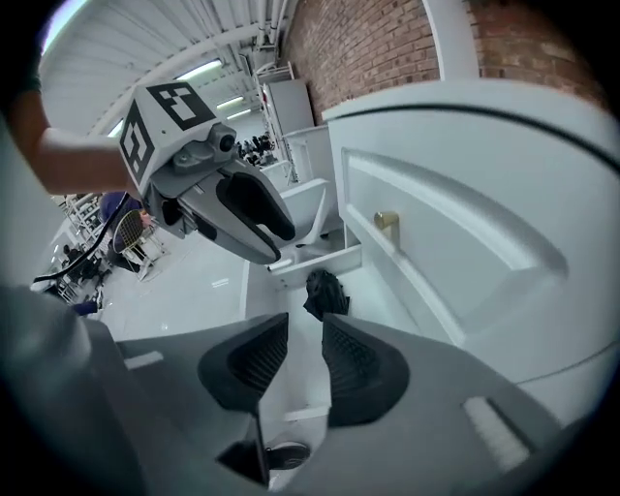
- camera to the spot at pixel (263,290) distance pls
[centimeters] Just the number.
= 33.6
- Tell me if the spot at pixel (360,171) is farther away than the spot at pixel (216,160). Yes or no?
= Yes
- What's the z-distance of the spot at pixel (325,185) from the camera in centimeters? Just the number.
= 40.0
